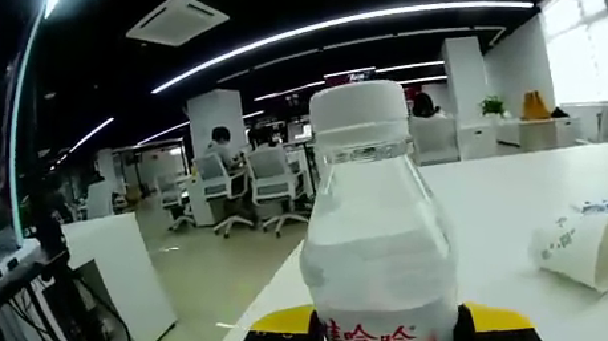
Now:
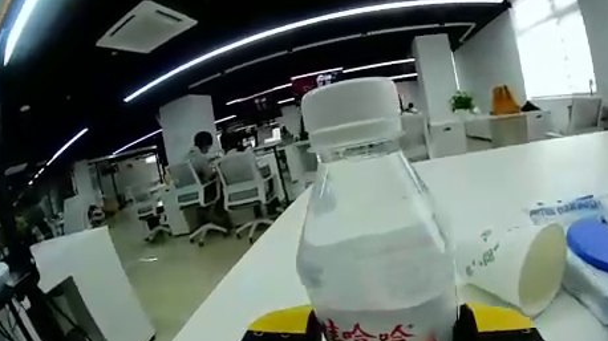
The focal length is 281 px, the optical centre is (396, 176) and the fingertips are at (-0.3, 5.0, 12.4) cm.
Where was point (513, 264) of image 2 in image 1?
[590, 246]
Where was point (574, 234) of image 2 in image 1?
out of view
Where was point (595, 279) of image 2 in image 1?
out of view
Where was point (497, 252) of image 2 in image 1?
[574, 236]
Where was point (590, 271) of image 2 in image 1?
out of view
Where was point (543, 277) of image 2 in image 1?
out of view
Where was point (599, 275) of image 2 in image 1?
out of view
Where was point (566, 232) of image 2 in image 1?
out of view
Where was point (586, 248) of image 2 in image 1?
out of view
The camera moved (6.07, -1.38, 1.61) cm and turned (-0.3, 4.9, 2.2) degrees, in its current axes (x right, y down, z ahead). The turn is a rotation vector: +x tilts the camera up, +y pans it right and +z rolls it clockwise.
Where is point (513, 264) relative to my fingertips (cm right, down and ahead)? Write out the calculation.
In image 1: (590, 246)
Lens distortion: too large to triangulate
Depth ~ 18.3 cm
Right of the camera ~ 8.4 cm
Down from the camera ~ 6.3 cm
Offset = (right, down, depth) - fingertips = (8.4, 6.3, 18.3) - (-0.3, 5.0, 12.4) = (8.7, 1.3, 5.9) cm
Would closing now pinch that exact spot? no
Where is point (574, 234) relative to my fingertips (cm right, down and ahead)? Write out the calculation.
In image 1: out of view, so can't triangulate
Depth ~ 25.4 cm
Right of the camera ~ 19.0 cm
Down from the camera ~ 6.2 cm
Offset = (right, down, depth) - fingertips = (19.0, 6.2, 25.4) - (-0.3, 5.0, 12.4) = (19.3, 1.2, 13.0) cm
Would closing now pinch that exact spot? no
